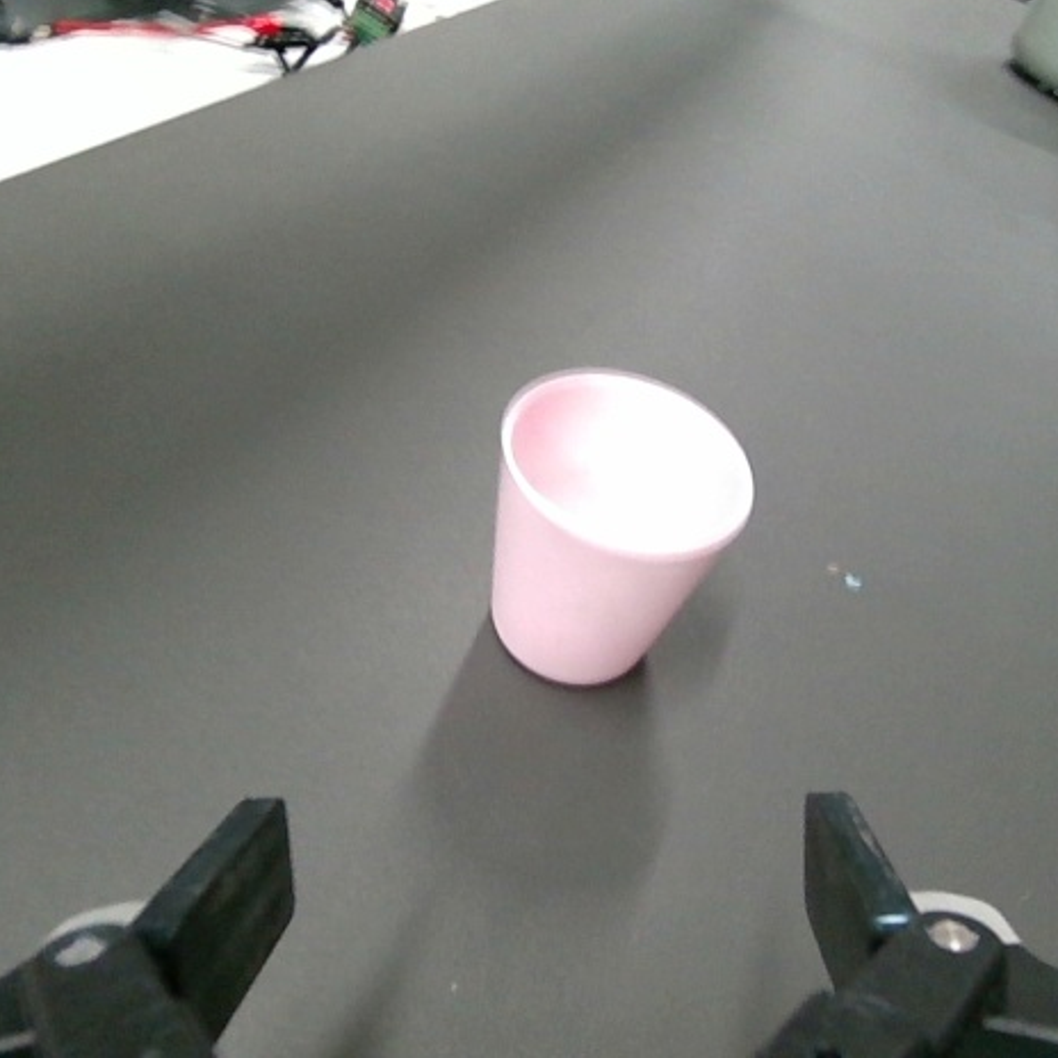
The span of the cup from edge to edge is 6.9cm.
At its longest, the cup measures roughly 10.0cm.
